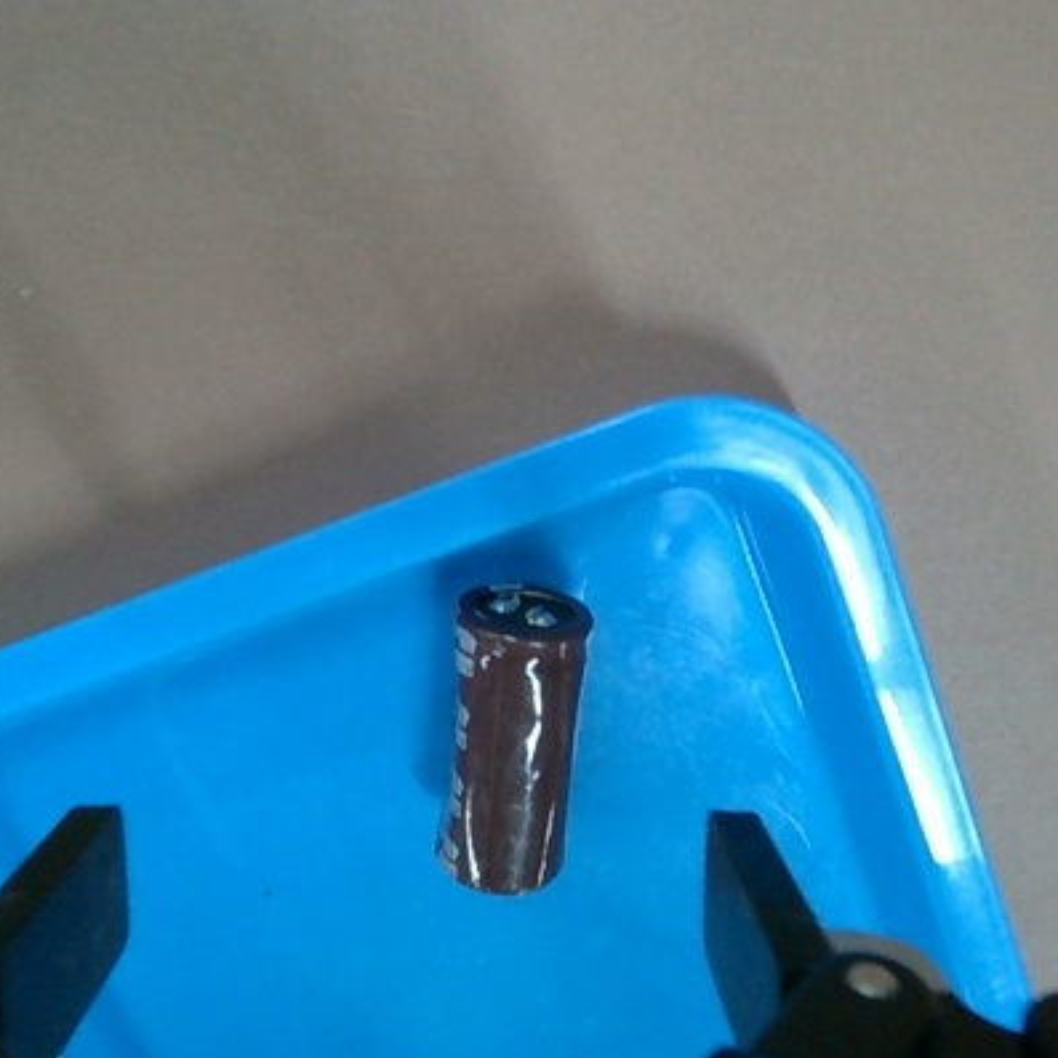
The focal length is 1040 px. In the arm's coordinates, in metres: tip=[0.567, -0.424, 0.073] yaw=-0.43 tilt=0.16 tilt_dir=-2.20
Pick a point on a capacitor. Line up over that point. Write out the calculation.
Capacitor: pixel (515, 736)
Going straight down, the gripper lands at: (446, 666)
Error right in the image ≈ 0.016 m
Error up in the image ≈ -0.003 m
Image right, in the arm's axes = (cos(yaw), sin(yaw)) = (cos(-0.43), sin(-0.43)) = (0.909, -0.417)
Image up, in the arm's axes = (-sin(yaw), cos(yaw)) = (0.417, 0.909)
Move = error right × image right + error up × image up = 0.016 × (0.909, -0.417) + (-0.003) × (0.417, 0.909) = (0.013, -0.009) m
Target = tip + move = (0.567, -0.424) + (0.013, -0.009) = (0.580, -0.433) m
Distance to move = √(0.013² + (-0.009)²) = 0.016 m
Lined up before the move (within 0.02 m)? 0.016 < 0.02, so yes
